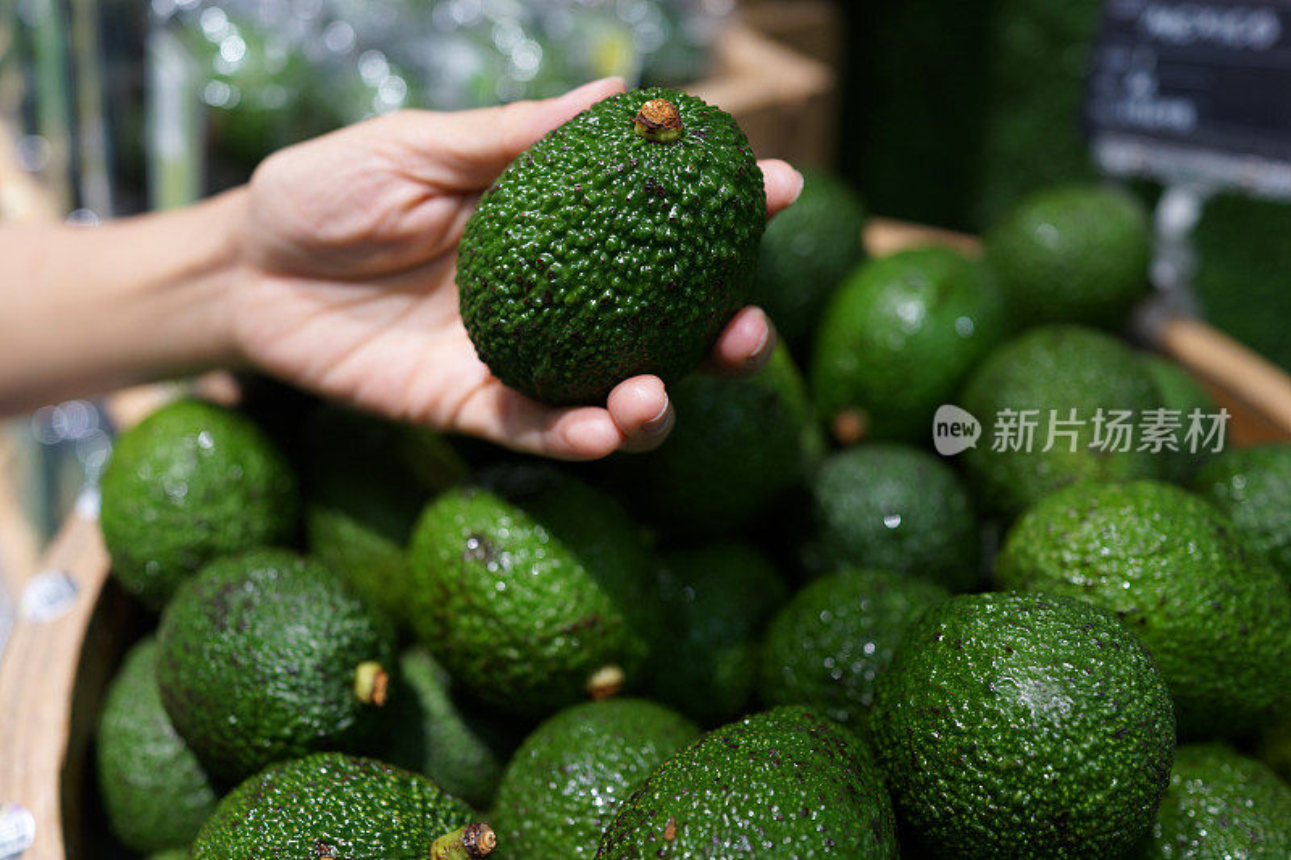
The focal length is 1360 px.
shallower of the dark green avocado at x=612, y=247 and the spot at x=712, y=452: the dark green avocado at x=612, y=247
camera depth of the spot at x=962, y=455: 0.489 meters
the spot at x=659, y=217 depth estimate: 0.356 meters
distance from camera to the spot at x=346, y=328: 0.471 meters
the dark green avocado at x=612, y=247 to the spot at x=346, y=328 dist: 0.149 meters
